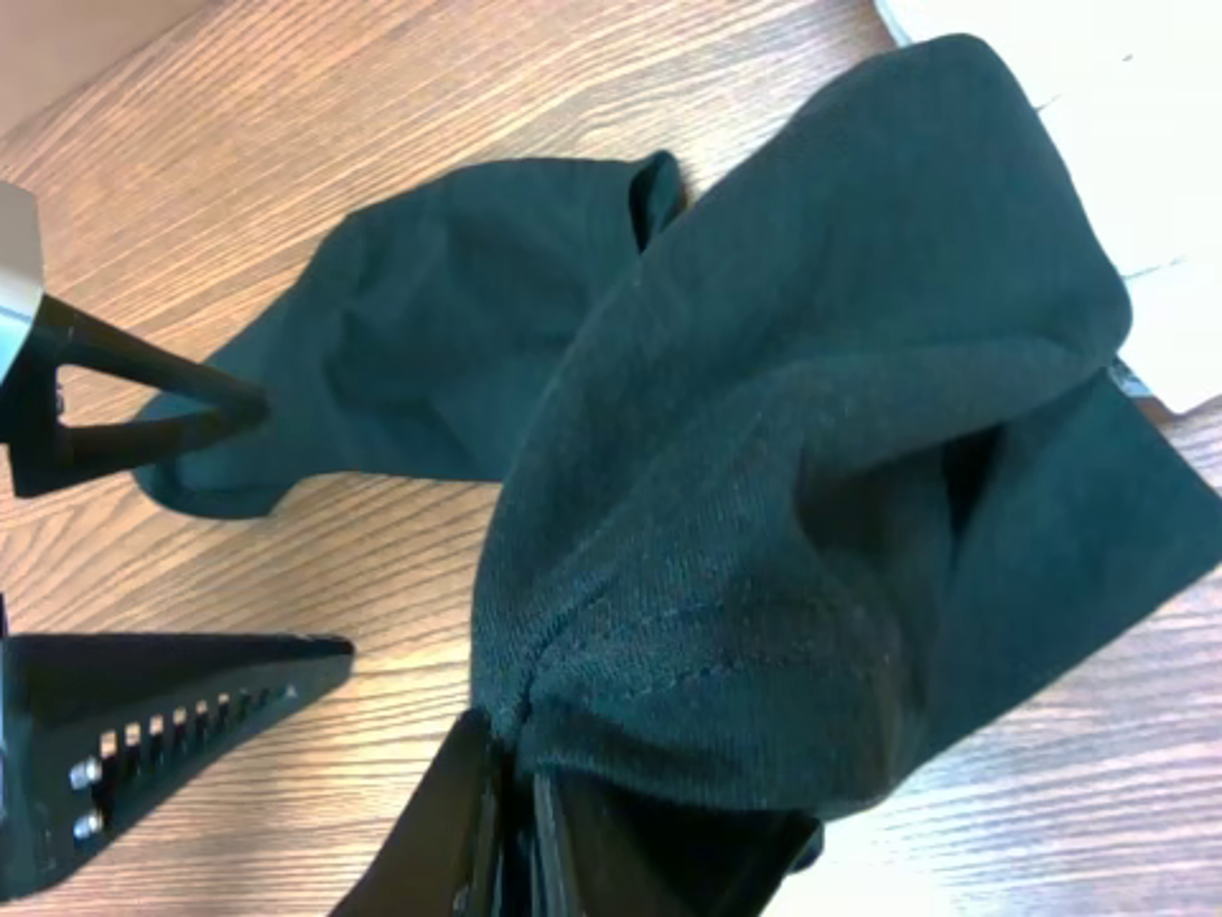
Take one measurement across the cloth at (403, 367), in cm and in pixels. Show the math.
Real size ≈ 23.6 cm
Edges: (265, 512), (601, 161)
Size in the image = √((601 - 265)² + (512 - 161)²) = 486 px
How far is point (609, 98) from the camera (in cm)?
35.9
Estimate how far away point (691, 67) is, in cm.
34.4
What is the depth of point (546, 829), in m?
0.066
